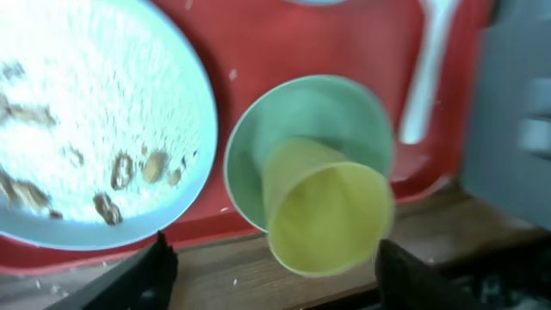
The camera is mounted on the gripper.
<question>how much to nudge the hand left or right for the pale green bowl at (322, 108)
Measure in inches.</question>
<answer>For the pale green bowl at (322, 108): 1.4 in to the right.</answer>
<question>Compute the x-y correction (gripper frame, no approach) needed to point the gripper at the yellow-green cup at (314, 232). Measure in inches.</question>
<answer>The alignment correction needed for the yellow-green cup at (314, 232) in the gripper's frame is 1.1 in to the right and 2.3 in down.</answer>
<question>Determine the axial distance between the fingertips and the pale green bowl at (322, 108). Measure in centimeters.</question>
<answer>About 14.1 cm along the axis.</answer>
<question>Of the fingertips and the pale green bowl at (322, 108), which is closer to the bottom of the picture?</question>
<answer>The fingertips are nearer the bottom of the picture than the pale green bowl at (322, 108).</answer>
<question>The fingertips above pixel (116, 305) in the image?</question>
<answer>Yes.</answer>
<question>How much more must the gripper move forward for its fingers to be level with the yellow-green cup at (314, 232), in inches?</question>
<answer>Still 3.1 in.</answer>
